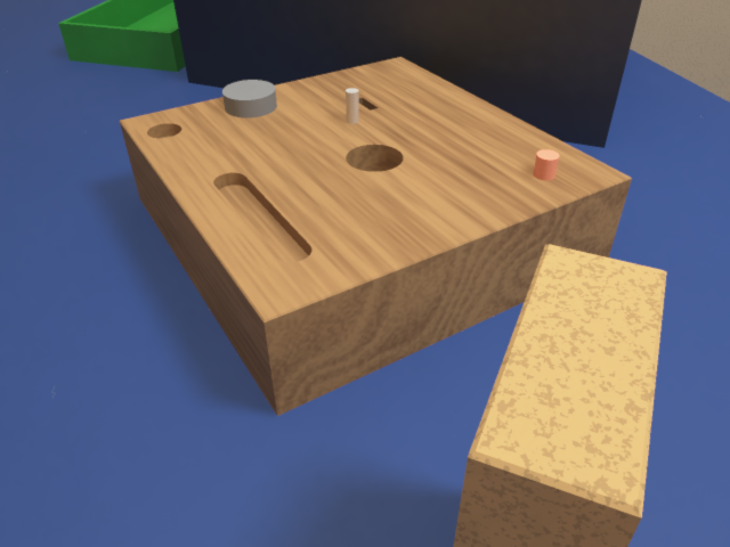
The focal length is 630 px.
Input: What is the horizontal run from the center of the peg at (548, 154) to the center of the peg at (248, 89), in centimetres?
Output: 13.8 centimetres
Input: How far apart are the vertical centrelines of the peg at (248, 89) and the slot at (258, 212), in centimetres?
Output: 9.2 centimetres
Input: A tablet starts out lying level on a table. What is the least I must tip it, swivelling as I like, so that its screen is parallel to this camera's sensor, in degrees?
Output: 52 degrees
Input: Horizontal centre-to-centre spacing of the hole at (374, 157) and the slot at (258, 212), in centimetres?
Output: 5.8 centimetres
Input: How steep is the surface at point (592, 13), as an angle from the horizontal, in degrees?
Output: 90 degrees
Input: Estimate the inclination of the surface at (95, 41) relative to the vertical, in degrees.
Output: 0 degrees
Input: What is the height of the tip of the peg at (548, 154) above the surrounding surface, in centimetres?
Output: 0.9 centimetres
